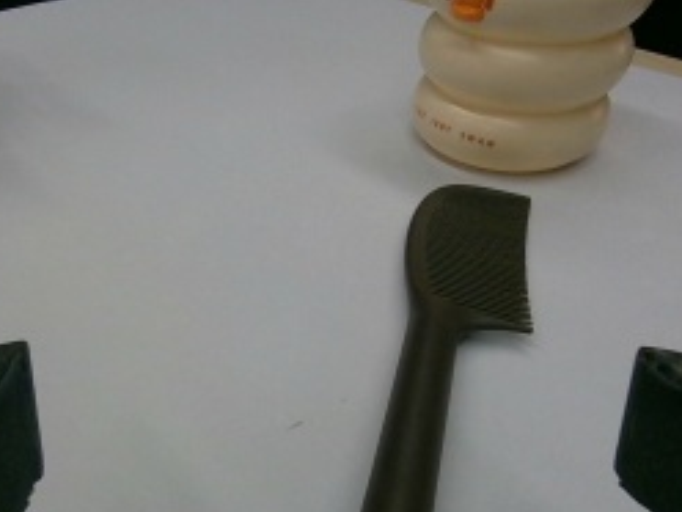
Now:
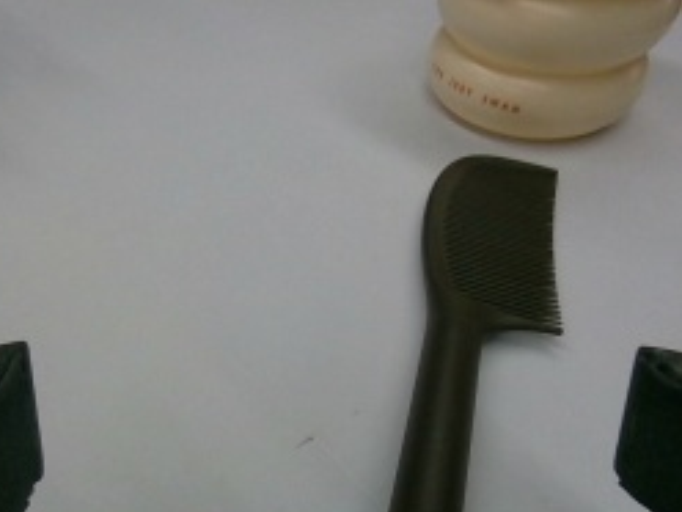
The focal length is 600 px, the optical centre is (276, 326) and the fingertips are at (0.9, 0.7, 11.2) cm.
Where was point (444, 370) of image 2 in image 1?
[422, 359]
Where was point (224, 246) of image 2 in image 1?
[222, 262]
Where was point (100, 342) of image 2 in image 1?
[104, 344]
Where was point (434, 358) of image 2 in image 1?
[413, 350]
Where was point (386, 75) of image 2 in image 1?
[374, 119]
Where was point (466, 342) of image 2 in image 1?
[443, 338]
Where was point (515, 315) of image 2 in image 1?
[490, 316]
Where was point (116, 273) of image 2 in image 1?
[121, 286]
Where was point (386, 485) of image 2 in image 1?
[368, 460]
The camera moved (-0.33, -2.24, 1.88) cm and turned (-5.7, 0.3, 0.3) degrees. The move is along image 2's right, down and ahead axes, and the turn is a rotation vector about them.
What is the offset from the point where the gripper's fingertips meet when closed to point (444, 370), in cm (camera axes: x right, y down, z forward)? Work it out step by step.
Same point in image 1: (422, 359)
Lens distortion: small
With the camera's turn undone = (422, 359) rotated by (5.7, -0.3, -0.3) degrees = (419, 298)
Shift in y = 298 − 370 = -72 px
Pixels from centre = 298 − 326 = -28 px
Depth = (focal length × move down − pixels from centre × move ahead) / shift = (600 × (-2.24) − (-28) × 1.88) / (-72) = (-1344 − (-52.64)) / (-72) = -1291.36 / (-72) = 17.9 cm
Right of the camera = (x − centre x) × depth / focal length = (444 − 276) × 17.9 / 600 = 5.0 cm
Down from the camera = (y − centre y) × depth / focal length = (370 − 326) × 17.9 / 600 = 1.3 cm
Offset = (right, down, depth) − fingertips = (5.0, 1.3, 17.9) − (0.9, 0.7, 11.2) = (4.1, 0.6, 6.7) cm
Between the fingers? no
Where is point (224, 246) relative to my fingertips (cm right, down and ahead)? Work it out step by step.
Same point in image 1: (222, 262)
Lens distortion: small
With the camera's turn undone = (222, 262) rotated by (5.7, -0.3, -0.3) degrees = (217, 201)
Shift in y = 201 − 246 = -45 px
Pixels from centre = 201 − 326 = -125 px
Depth = (focal length × move down − pixels from centre × move ahead) / shift = (600 × (-2.24) − (-125) × 1.88) / (-45) = (-1344 − (-235)) / (-45) = -1109 / (-45) = 24.6 cm
Right of the camera = (x − centre x) × depth / focal length = (224 − 276) × 24.6 / 600 = -2.1 cm
Down from the camera = (y − centre y) × depth / focal length = (246 − 326) × 24.6 / 600 = -3.3 cm
Offset = (right, down, depth) − fingertips = (-2.1, -3.3, 24.6) − (0.9, 0.7, 11.2) = (-3.0, -4.0, 13.4) cm
Between the fingers? no
